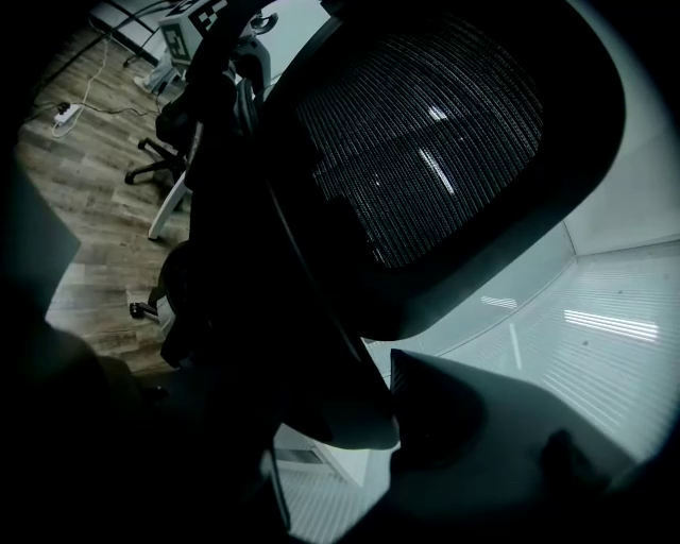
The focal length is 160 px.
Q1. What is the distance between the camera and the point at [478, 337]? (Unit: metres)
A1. 0.661 m

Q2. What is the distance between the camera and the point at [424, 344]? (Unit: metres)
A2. 0.757 m

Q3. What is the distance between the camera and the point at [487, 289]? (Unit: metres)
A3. 0.691 m

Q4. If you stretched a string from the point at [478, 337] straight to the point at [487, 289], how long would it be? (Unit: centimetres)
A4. 25.9 cm

